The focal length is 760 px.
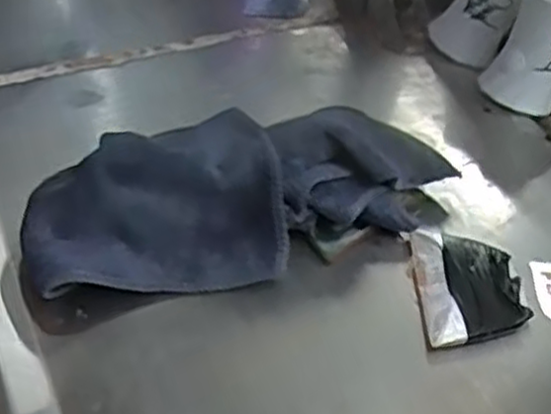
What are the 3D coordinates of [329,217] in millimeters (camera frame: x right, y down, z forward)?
(32, 6, 453)

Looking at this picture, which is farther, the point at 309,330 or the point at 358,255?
the point at 358,255

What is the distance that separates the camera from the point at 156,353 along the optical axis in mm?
395

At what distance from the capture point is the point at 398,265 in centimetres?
44.9

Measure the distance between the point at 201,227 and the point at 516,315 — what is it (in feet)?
0.60

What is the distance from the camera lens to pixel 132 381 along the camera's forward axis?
15.06 inches

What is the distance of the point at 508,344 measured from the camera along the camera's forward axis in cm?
40.7

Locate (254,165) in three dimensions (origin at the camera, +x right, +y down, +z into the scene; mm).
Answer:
(-12, -24, 443)

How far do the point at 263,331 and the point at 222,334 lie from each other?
0.02 metres

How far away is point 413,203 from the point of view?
489 millimetres

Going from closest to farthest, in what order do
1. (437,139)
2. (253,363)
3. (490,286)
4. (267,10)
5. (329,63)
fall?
(253,363), (490,286), (437,139), (329,63), (267,10)

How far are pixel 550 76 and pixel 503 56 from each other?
3.8 centimetres

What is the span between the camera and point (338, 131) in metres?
0.45

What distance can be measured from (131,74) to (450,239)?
29.0 centimetres

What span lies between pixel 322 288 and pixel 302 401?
0.257 ft

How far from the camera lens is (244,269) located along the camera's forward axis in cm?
43.2

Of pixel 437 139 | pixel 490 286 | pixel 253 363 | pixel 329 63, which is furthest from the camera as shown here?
pixel 329 63

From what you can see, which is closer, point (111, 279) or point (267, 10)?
point (111, 279)

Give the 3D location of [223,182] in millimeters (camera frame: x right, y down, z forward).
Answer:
(-30, -14, 442)

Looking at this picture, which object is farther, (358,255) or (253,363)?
(358,255)

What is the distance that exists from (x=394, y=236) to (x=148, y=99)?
0.811ft

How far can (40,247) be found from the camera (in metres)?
0.42

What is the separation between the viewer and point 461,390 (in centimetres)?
38.9
